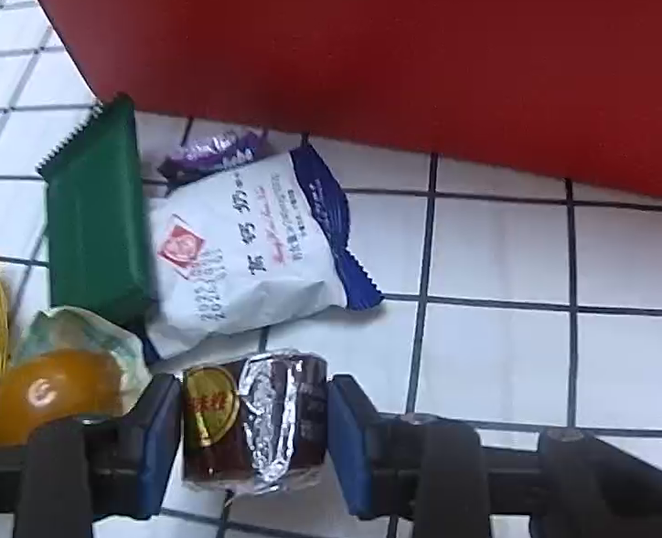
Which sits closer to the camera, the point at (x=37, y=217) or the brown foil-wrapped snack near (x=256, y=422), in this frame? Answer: brown foil-wrapped snack near (x=256, y=422)
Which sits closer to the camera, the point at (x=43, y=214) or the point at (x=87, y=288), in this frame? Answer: point at (x=87, y=288)
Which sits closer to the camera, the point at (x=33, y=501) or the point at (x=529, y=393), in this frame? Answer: point at (x=33, y=501)
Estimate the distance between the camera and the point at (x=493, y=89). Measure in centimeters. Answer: 19.3
